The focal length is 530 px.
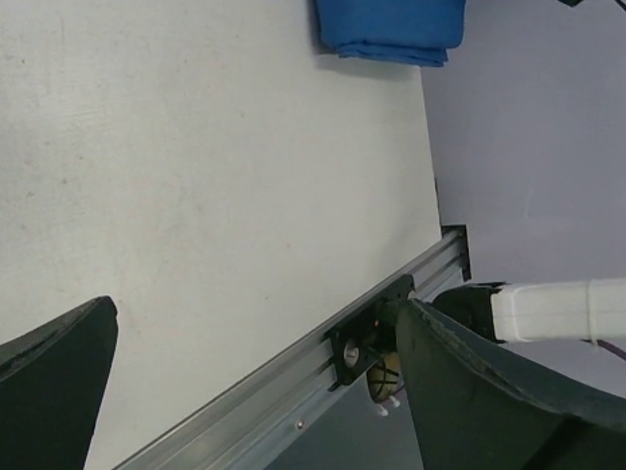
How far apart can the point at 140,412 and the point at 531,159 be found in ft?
2.175

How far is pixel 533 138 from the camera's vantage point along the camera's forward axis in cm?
78.8

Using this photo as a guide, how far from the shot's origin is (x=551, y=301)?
0.521 metres

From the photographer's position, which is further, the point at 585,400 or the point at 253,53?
the point at 253,53

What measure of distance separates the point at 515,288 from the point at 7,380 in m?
0.526

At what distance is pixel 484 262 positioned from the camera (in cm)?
87.3

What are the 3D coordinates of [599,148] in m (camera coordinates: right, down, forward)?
(0.390, -0.118, 0.746)

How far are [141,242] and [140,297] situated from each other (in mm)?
39

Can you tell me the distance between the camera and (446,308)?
0.573m

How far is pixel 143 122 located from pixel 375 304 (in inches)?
14.27

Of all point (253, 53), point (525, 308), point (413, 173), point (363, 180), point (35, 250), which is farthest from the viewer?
point (413, 173)

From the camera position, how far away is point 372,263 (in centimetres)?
64.3

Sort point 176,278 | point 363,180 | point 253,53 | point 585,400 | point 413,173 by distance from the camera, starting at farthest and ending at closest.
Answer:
1. point 413,173
2. point 363,180
3. point 253,53
4. point 176,278
5. point 585,400

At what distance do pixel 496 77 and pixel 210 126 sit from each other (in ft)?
1.737

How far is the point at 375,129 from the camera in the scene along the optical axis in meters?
0.656

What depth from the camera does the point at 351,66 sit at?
0.610 metres

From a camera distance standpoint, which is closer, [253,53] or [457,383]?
[457,383]

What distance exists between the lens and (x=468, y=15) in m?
0.795

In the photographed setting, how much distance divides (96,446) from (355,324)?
324 mm

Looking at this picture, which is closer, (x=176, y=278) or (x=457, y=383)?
(x=457, y=383)

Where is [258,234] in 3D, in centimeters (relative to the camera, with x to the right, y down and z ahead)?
(-4.9, 0.0, 47.2)

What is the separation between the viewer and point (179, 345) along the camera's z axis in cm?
39.2

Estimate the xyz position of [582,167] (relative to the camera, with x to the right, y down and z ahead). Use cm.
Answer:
(37.5, -9.4, 76.2)
